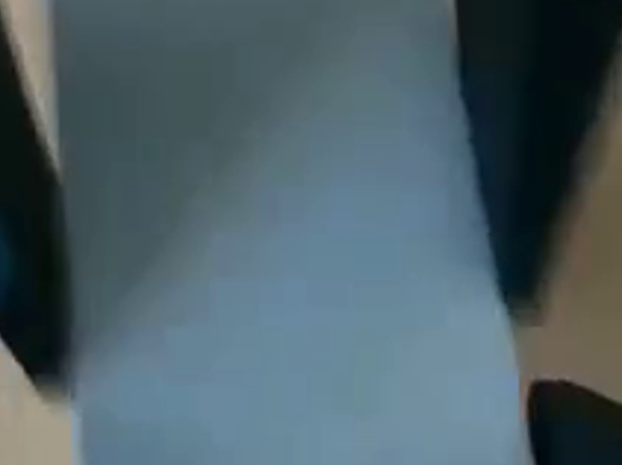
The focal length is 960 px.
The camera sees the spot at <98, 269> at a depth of 103 mm.
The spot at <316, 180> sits 107 mm from the camera.
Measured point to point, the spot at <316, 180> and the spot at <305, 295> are 13 mm apart.
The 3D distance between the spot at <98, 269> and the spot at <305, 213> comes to 23 mm.
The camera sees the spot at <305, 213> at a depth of 106 mm.
